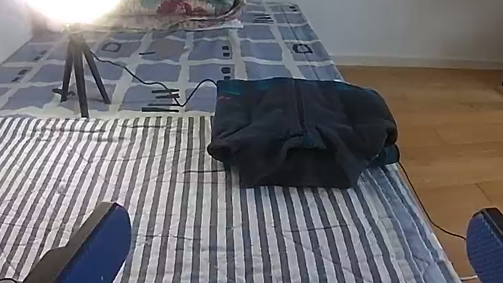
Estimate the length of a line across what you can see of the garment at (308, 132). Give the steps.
True span ≈ 29.2 cm
Opposite edges: (213, 131), (396, 134)
Span in the image = √((396 - 213)² + (134 - 131)²) = 183 px
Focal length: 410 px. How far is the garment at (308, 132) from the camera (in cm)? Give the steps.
Depth = focal length · true span / span in the image = 410 · 29.2 / 183 = 65.4 cm
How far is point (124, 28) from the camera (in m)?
1.229
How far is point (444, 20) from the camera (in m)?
2.058
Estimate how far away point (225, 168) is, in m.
0.591
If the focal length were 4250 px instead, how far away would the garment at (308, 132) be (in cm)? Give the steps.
Depth = focal length · true span / span in the image = 4250 · 29.2 / 183 = 678.1 cm
